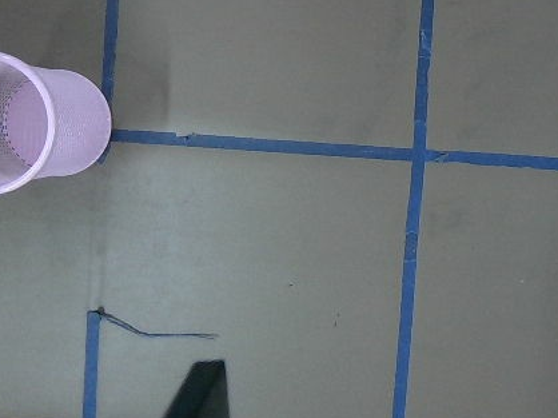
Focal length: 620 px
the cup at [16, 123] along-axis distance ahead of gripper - 322 mm.
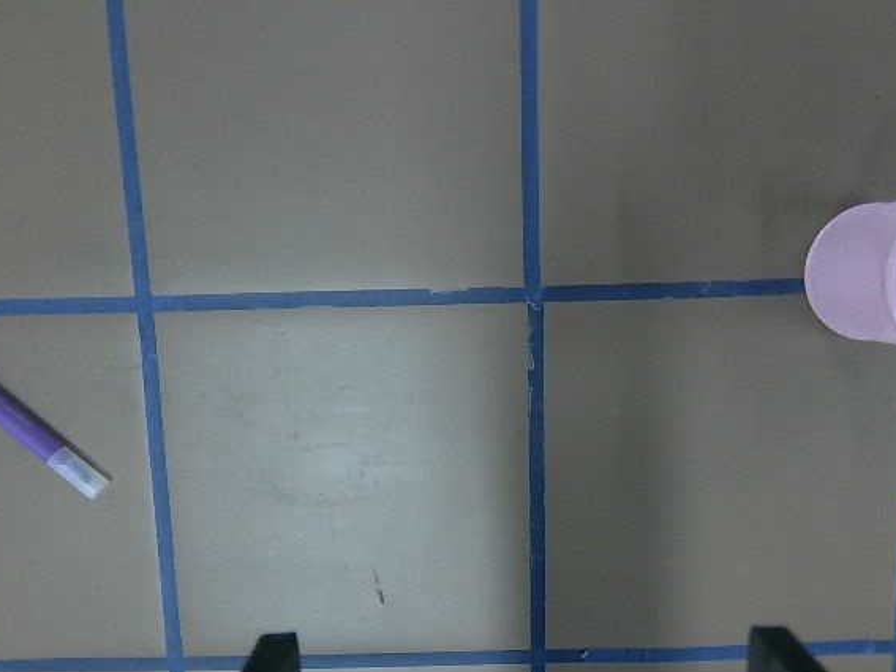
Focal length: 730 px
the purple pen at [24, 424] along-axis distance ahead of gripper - 296 mm.
